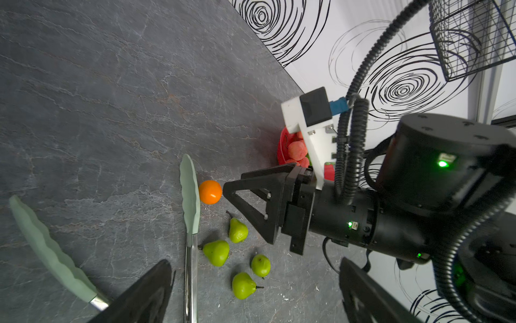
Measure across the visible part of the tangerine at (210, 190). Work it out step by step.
Physical size ≈ 3.1 cm
Opposite edges: (209, 180), (212, 204)
Size in the image = √((212 − 209)² + (204 − 180)²) = 24 px
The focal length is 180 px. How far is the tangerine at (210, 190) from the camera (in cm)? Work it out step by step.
Distance = focal length × physical size ÷ size in the image = 180 × 3.1 ÷ 24 = 23.2 cm
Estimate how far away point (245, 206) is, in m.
0.20
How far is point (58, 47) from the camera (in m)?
0.18
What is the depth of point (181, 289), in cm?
22.0
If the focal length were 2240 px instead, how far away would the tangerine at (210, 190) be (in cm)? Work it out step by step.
Distance = focal length × physical size ÷ size in the image = 2240 × 3.1 ÷ 24 = 289.3 cm
